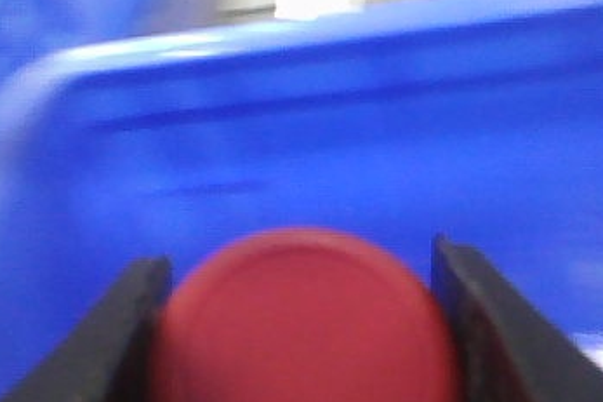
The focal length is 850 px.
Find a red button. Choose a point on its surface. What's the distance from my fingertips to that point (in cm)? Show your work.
Where the fingertips would meet: at (306, 316), depth ≈ 11.7 cm
Red button: at (308, 375), depth ≈ 9.9 cm
Ahead = object depth - fingertip depth = 9.9 - 11.7 = -1.8 cm
Right of the fingertips ≈ 0.0 cm
Down from the fingertips ≈ 0.2 cm
Straight-line distance = √(ahead² + right² + down²) = √((-1.8)² + 0.0² + 0.2²) = 1.8 cm
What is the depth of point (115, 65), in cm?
33.3
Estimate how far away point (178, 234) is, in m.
0.406
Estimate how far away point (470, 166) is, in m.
0.356
